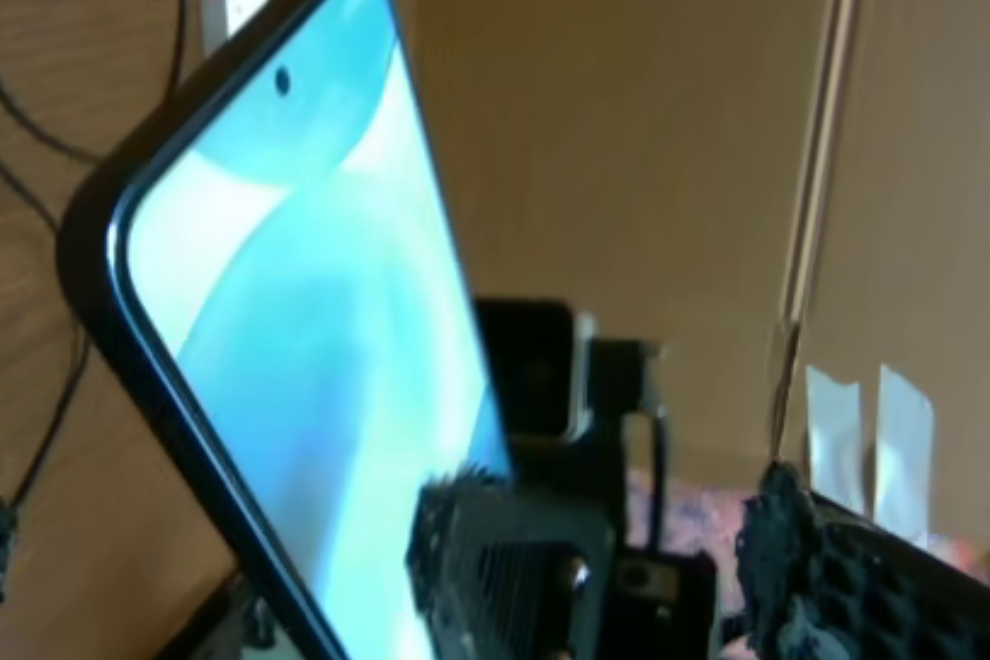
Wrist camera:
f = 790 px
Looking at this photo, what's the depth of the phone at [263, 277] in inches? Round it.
4
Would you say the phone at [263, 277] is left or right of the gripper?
left
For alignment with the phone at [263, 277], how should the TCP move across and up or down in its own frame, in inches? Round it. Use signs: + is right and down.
(-1, -1)
